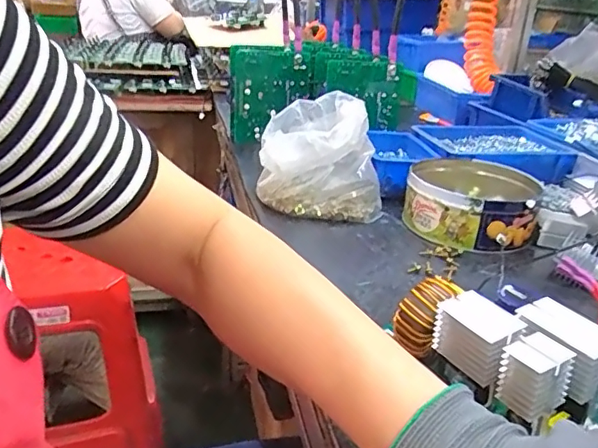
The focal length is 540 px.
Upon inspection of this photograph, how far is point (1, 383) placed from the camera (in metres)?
0.228

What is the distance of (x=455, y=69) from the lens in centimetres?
124.0

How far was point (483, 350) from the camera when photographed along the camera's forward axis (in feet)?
1.048

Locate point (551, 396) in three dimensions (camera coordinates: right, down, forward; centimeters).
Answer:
(14.1, 9.7, 30.1)

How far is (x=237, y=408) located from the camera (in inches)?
56.05

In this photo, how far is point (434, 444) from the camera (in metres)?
0.233

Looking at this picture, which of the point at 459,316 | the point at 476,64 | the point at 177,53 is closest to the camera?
the point at 459,316

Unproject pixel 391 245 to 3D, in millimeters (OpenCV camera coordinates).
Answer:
(100, 23, 578)

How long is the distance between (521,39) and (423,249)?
0.815 m

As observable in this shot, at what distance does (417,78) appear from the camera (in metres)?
1.253

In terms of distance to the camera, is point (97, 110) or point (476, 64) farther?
point (476, 64)

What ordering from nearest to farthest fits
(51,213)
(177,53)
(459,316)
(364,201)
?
(51,213), (459,316), (364,201), (177,53)

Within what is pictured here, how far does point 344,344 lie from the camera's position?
0.944ft

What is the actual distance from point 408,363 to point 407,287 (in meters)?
0.230

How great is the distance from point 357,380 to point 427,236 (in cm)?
35.3

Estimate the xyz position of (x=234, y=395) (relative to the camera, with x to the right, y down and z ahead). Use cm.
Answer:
(-17.4, 46.3, 145.1)

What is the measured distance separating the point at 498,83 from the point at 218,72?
0.678m

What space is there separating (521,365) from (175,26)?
2278mm

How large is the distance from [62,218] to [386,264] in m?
0.335

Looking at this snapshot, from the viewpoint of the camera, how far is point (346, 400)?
0.274 meters

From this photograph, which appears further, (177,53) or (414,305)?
(177,53)

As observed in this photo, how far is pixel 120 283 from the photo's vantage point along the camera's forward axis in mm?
1060

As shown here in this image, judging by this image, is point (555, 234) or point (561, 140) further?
point (561, 140)
